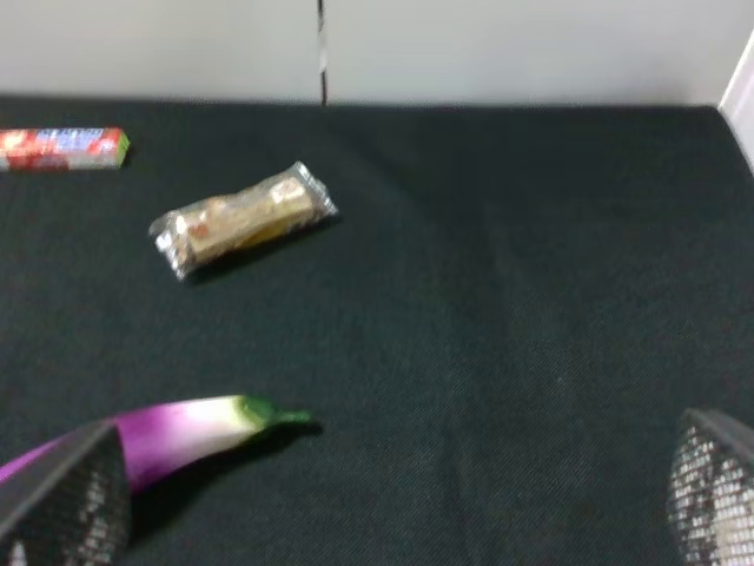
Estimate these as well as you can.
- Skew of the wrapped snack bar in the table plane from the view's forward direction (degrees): 53
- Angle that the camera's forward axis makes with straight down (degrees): 42
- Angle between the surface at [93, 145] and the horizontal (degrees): 1
